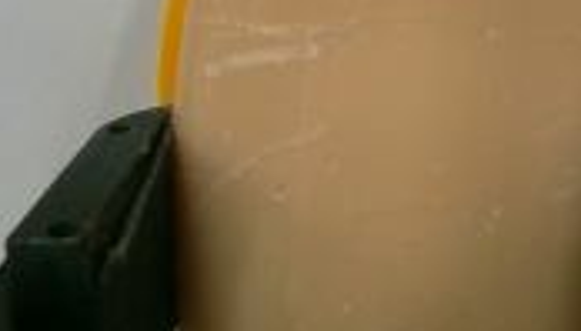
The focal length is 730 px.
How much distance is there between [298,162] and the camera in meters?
0.082

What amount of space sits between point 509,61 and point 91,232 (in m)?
0.047

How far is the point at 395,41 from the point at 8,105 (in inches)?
7.29

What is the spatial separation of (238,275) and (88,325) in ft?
0.066

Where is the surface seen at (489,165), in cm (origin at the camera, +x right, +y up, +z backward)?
(2.2, 0.0, -7.9)

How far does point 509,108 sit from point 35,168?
0.597 feet

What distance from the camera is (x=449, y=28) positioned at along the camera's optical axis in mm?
77

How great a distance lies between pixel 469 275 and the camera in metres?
0.080

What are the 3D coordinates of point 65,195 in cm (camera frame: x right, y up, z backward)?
(-2.4, -0.3, -7.9)

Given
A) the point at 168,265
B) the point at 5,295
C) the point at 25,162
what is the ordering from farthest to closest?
the point at 25,162 → the point at 168,265 → the point at 5,295

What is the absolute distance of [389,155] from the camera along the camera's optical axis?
0.079 metres

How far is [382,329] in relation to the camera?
82 mm

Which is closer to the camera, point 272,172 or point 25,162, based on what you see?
point 272,172

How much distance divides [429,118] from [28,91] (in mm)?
184

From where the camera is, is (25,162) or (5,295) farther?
(25,162)

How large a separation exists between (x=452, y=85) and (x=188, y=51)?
0.107 ft

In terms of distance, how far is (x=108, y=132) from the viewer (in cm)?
9.5

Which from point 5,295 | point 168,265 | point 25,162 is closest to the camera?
point 5,295

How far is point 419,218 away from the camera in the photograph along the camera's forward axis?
0.261 feet

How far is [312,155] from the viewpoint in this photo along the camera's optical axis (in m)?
0.081

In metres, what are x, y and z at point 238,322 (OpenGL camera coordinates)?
(-0.006, -0.018, -0.087)

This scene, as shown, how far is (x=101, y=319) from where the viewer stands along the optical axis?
0.072m

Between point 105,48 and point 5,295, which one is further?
point 105,48
